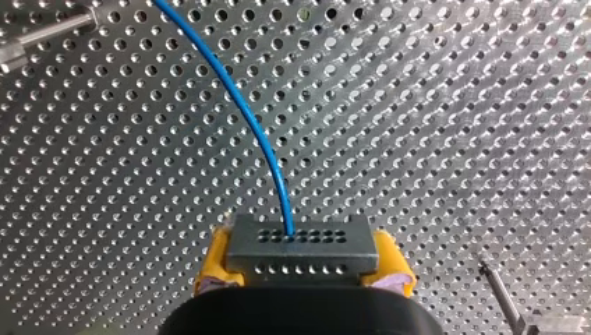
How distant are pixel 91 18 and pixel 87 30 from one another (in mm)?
11

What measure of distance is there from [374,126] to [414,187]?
0.071m

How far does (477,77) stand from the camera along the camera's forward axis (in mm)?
322

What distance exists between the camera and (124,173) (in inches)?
14.89

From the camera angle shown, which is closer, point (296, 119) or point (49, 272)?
point (296, 119)

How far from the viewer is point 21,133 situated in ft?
1.190

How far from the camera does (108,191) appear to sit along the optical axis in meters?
0.389

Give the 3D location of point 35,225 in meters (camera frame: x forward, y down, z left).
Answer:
(0.413, 0.045, 0.256)

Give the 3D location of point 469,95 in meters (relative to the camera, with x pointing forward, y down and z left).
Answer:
(0.329, -0.065, -0.134)

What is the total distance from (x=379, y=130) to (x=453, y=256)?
0.156 meters

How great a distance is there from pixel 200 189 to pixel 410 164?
189 mm

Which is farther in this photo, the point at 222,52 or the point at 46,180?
the point at 46,180

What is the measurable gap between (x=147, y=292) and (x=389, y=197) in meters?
0.276

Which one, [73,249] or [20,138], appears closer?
[20,138]

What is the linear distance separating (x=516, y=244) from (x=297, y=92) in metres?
0.252

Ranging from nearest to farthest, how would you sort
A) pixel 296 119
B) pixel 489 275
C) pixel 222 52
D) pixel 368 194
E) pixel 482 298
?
1. pixel 222 52
2. pixel 296 119
3. pixel 368 194
4. pixel 489 275
5. pixel 482 298

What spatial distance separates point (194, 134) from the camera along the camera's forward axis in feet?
1.168

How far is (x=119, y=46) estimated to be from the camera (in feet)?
1.066

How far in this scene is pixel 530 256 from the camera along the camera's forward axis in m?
0.404

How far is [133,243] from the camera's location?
42.0 centimetres

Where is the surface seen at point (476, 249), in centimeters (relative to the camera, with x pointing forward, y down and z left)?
(40.2, 6.7, -17.1)

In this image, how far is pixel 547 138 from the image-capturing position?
1.130ft

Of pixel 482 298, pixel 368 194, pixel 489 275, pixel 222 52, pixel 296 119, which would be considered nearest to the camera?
pixel 222 52
